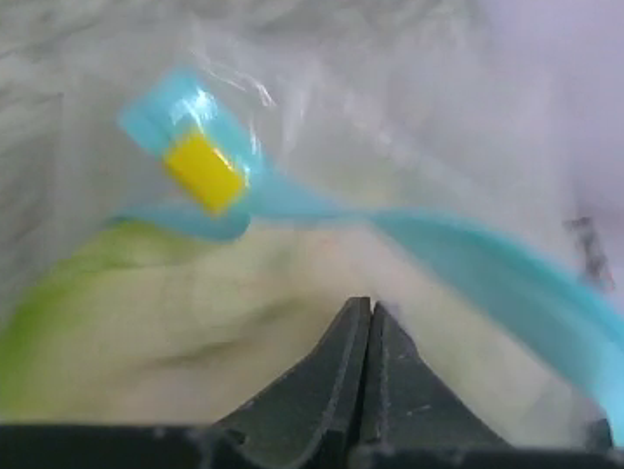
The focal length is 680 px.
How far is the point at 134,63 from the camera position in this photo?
0.320 metres

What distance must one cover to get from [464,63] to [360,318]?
1.465 feet

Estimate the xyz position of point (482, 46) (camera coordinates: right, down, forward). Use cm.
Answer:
(14.3, -15.9, 55.8)

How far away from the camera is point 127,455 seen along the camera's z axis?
0.034m

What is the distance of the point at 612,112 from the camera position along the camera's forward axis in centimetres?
58.1

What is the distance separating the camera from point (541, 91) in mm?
610

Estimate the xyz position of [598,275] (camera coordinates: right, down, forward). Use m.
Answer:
(0.300, 0.043, 0.679)

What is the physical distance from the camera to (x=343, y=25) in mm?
429

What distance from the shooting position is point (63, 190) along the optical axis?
291 millimetres

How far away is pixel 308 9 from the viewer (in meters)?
0.408

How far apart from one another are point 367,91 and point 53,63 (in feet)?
0.671

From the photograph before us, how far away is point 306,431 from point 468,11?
0.527 m

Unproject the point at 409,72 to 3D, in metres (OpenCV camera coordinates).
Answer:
(0.069, -0.115, 0.476)

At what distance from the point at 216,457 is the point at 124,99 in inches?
11.66

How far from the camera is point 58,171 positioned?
0.290 meters

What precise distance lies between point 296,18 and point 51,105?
16.2 centimetres

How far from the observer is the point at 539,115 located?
24.45 inches
